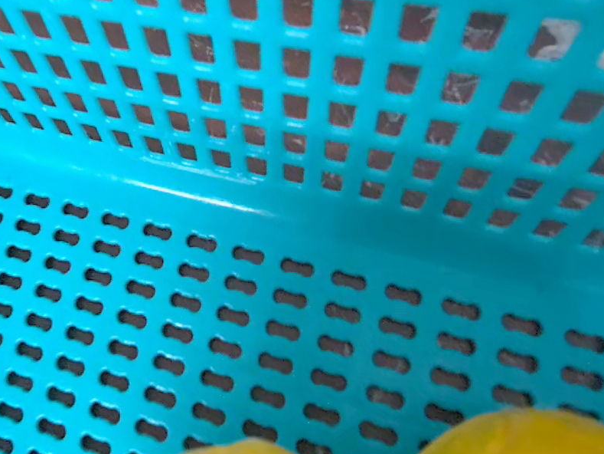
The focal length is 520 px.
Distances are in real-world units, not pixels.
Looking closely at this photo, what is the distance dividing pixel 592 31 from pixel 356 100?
4.1 cm

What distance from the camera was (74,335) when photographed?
0.156 metres

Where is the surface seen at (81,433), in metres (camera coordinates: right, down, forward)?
(-0.067, 0.058, 0.147)

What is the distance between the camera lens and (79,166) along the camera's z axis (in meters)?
0.163

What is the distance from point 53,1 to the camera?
0.347ft

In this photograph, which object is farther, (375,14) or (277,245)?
(277,245)

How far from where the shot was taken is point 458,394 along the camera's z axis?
0.150 meters

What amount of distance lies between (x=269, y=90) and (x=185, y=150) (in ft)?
0.151

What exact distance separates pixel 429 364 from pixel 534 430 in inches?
1.63

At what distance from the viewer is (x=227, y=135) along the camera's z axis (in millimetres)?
136

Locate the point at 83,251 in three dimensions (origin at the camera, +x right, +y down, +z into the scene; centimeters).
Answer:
(-7.3, 0.7, 16.0)

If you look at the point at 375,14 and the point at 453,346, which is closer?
the point at 375,14

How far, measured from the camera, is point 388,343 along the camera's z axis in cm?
15.3

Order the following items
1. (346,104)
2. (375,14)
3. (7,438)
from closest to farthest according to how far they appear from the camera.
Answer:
(375,14), (346,104), (7,438)

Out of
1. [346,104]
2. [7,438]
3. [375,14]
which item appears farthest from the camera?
[7,438]

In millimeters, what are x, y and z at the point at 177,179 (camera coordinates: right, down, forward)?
(-40, -14, 157)

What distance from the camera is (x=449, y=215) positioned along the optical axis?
0.511ft

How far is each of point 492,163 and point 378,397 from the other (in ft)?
0.219

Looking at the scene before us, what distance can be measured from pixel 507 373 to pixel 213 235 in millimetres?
88

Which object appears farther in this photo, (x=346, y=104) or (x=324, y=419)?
(x=324, y=419)

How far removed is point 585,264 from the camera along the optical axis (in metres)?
0.148

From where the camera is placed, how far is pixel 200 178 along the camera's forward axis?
0.510 feet
